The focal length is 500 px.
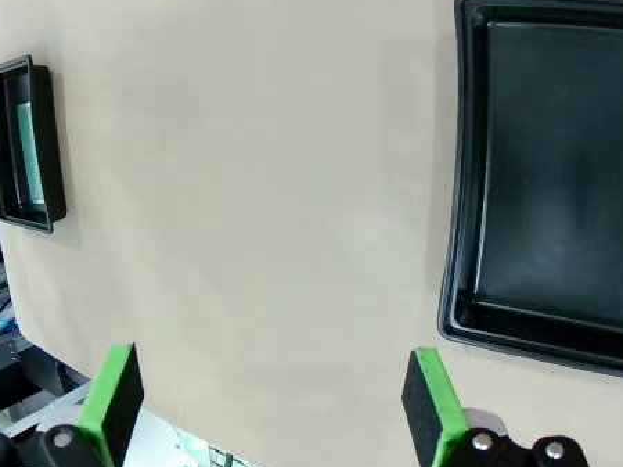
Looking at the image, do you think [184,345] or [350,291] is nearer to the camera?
[350,291]

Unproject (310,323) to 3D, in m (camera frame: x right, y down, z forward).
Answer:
(0.000, 0.066, 0.361)

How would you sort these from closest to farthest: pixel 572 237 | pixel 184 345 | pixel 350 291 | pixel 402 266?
pixel 572 237
pixel 402 266
pixel 350 291
pixel 184 345

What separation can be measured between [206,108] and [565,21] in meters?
0.256

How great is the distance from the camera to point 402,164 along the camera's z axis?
0.295 meters

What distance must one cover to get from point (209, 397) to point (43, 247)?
0.285 m

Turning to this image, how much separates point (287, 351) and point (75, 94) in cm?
31.9

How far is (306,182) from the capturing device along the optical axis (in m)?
0.333

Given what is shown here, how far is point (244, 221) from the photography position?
1.209 ft

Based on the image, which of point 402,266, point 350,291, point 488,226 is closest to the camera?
point 488,226

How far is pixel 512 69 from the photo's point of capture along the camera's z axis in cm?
24.5

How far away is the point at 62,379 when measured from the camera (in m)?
2.094

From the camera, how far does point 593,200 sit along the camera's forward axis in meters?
0.242

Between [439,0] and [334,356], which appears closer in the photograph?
[439,0]

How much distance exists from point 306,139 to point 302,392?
0.199 meters

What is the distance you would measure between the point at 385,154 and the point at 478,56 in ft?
0.284

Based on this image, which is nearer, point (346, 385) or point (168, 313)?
point (346, 385)

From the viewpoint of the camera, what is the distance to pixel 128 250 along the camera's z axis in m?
0.451

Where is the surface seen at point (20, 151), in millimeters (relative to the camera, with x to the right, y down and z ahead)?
(-349, -98, 518)

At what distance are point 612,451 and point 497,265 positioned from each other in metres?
0.154

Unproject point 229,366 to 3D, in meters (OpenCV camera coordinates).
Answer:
(-0.071, 0.117, 0.420)

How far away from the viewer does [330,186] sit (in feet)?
1.063

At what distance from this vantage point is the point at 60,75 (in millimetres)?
445
